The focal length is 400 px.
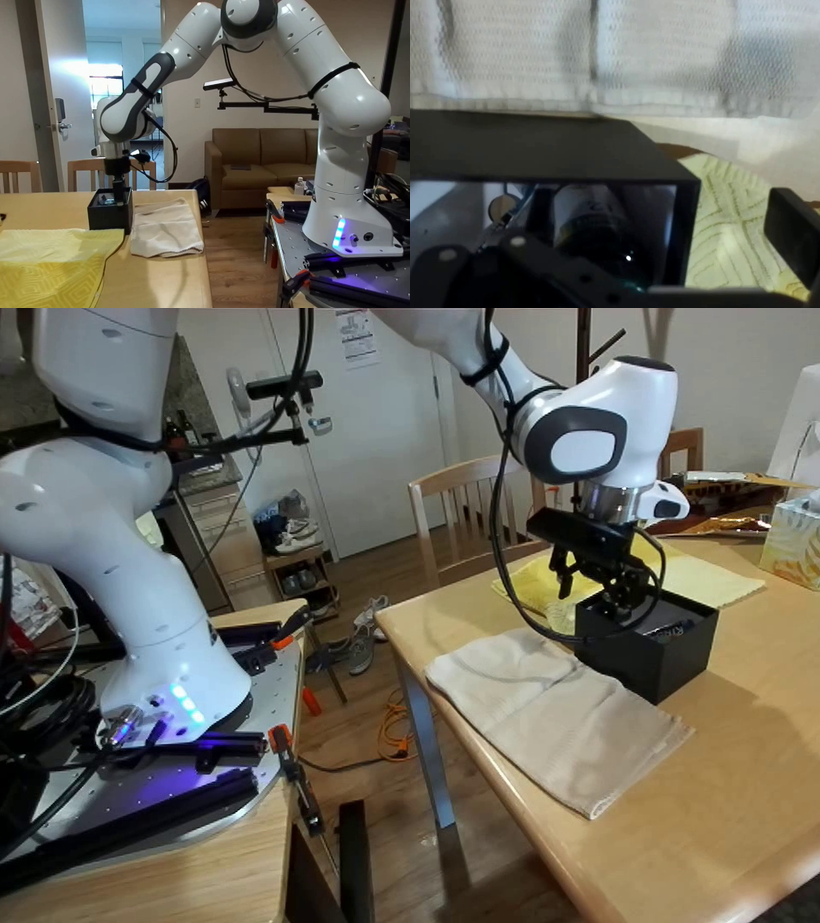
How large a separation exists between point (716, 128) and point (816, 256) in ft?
0.444

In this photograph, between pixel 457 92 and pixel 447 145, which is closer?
pixel 447 145

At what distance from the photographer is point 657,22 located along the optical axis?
22.4 cm

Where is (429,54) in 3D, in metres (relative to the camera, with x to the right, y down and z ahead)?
(-0.097, -0.052, 0.202)

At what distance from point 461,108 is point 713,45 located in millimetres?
150

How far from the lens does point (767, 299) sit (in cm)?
9.6

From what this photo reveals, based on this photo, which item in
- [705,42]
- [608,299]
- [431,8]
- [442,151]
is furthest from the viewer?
[705,42]

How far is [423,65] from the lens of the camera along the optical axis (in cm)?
20.5

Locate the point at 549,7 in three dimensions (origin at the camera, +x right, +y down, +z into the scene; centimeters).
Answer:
(-3.5, -7.7, 21.0)

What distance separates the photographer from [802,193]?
28.6 centimetres

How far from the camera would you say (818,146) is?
10.95 inches

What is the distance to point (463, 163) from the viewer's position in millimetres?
141

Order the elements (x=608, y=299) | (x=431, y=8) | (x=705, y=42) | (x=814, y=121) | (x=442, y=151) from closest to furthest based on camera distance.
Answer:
(x=608, y=299), (x=442, y=151), (x=431, y=8), (x=705, y=42), (x=814, y=121)

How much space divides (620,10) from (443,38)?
9.3 centimetres

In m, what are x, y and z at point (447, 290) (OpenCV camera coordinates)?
(-0.039, 0.032, 0.090)

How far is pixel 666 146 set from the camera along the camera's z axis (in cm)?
25.0

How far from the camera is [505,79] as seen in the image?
0.696 feet

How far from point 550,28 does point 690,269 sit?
18.1 cm

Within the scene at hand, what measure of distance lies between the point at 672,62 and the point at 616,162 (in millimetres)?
99

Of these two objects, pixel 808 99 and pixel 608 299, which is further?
pixel 808 99

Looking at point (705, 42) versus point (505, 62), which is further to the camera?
point (705, 42)

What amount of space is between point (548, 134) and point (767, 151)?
0.513ft

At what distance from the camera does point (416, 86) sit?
8.17 inches
